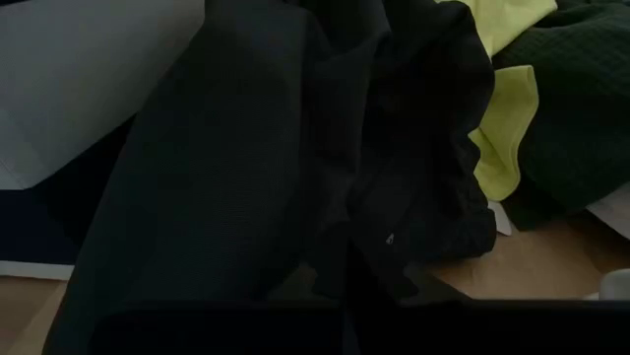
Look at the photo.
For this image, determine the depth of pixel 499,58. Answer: around 0.237 m
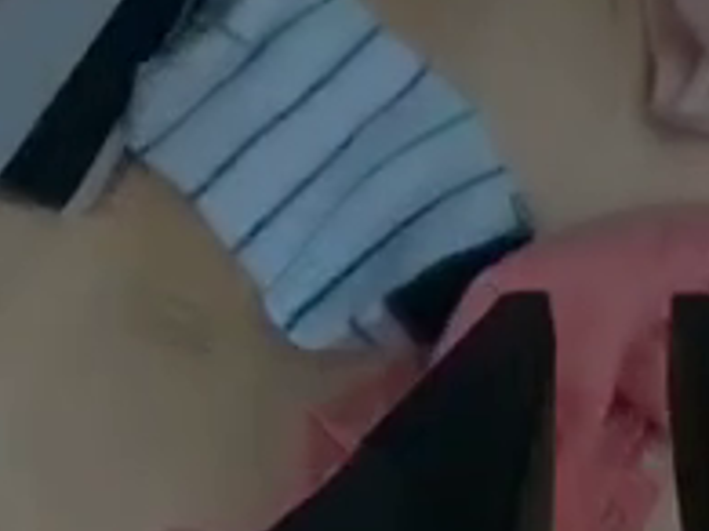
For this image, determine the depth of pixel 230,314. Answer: around 0.349 m
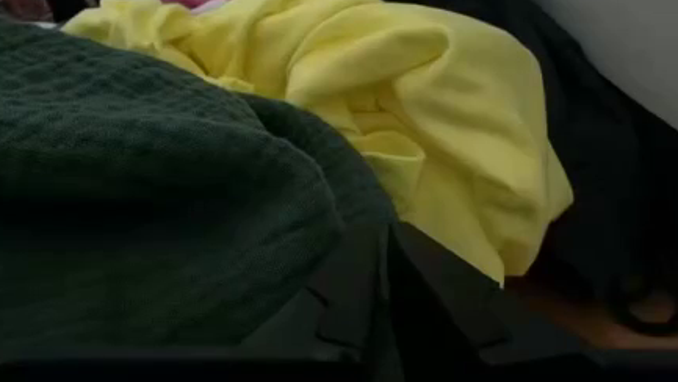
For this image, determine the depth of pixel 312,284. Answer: around 0.077 m
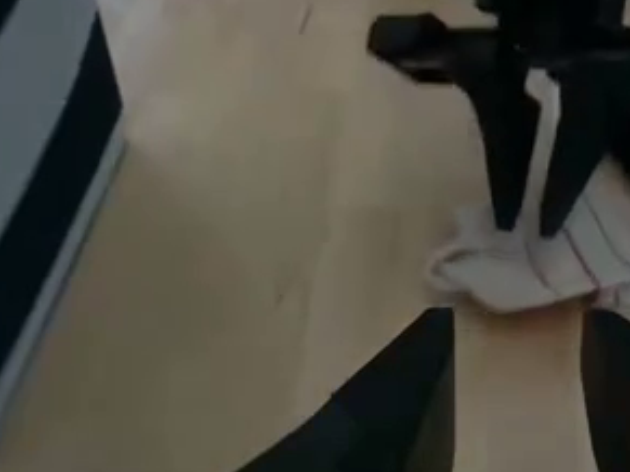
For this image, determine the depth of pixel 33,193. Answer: around 0.332 m
